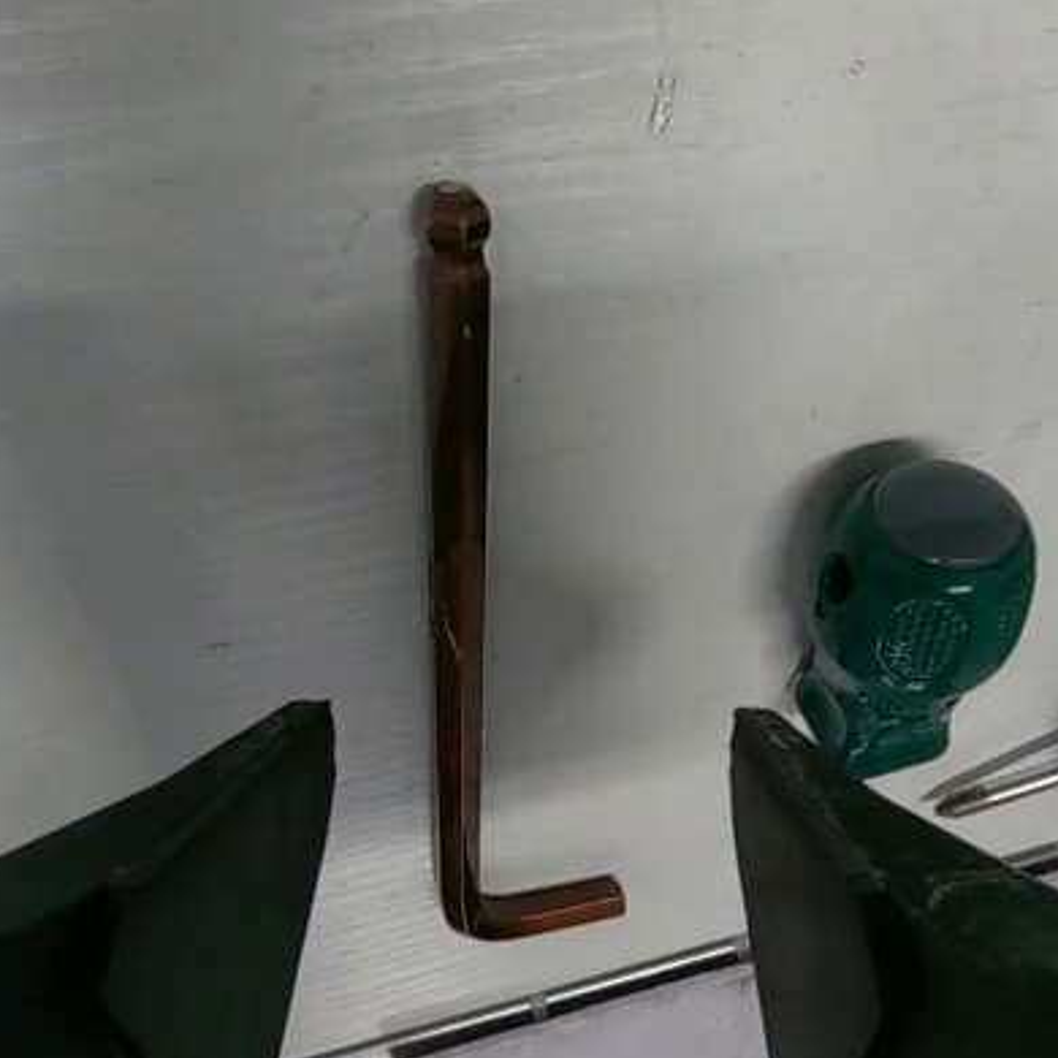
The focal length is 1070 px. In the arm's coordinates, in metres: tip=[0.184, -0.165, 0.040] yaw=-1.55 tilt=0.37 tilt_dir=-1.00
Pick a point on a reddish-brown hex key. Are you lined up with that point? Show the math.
Reddish-brown hex key: at (451, 571)
Where the gripper would land: (481, 616)
Gap right in the image ≈ -0.004 m
Gap up in the image ≈ 0.011 m
Image right, in the arm's axes = (cos(yaw), sin(yaw)) = (cos(-1.55), sin(-1.55)) = (0.021, -1.000)
Image up, in the arm's axes = (-sin(yaw), cos(yaw)) = (1.000, 0.021)
Move = gap right × image right + gap up × image up = -0.004 × (0.021, -1.000) + 0.011 × (1.000, 0.021) = (0.011, 0.004) m
Target = tip + move = (0.184, -0.165) + (0.011, 0.004) = (0.195, -0.161) m
Length of the move = √(0.011² + 0.004²) = 0.012 m
Lined up (within 0.02 m)? 0.012 < 0.02, so yes
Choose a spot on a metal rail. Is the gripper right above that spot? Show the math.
Metal rail: at (535, 1007)
Where the gripper would land: (481, 616)
Gap right in the image ≈ 0.008 m
Gap up in the image ≈ -0.134 m
Image right, in the arm's axes = (cos(yaw), sin(yaw)) = (cos(-1.55), sin(-1.55)) = (0.021, -1.000)
Image up, in the arm's axes = (-sin(yaw), cos(yaw)) = (1.000, 0.021)
Move = gap right × image right + gap up × image up = 0.008 × (0.021, -1.000) + (-0.134) × (1.000, 0.021) = (-0.134, -0.011) m
Target = tip + move = (0.184, -0.165) + (-0.134, -0.011) = (0.050, -0.176) m
Length of the move = √((-0.134)² + (-0.011)²) = 0.134 m
Lined up (within 0.02 m)? 0.134 ≥ 0.02, so no
